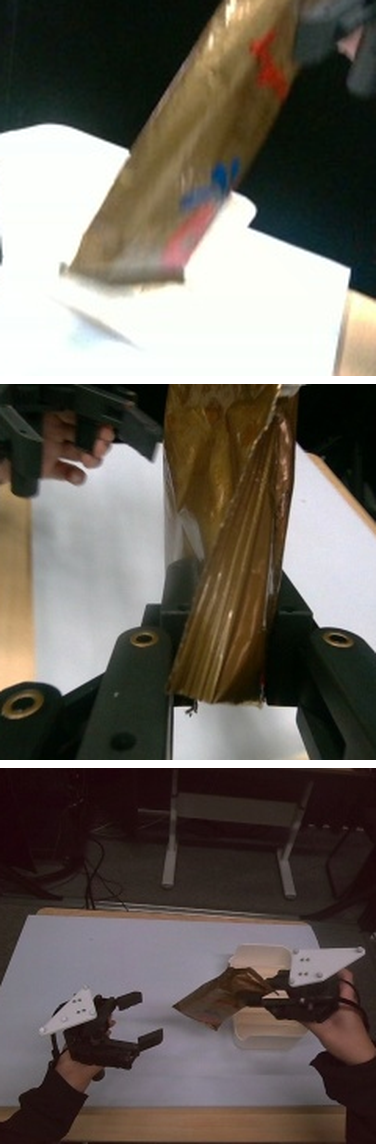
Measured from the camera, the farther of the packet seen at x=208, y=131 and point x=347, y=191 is point x=347, y=191.
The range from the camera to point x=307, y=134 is one hundred three centimetres.
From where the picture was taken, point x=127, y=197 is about eighteen centimetres away.
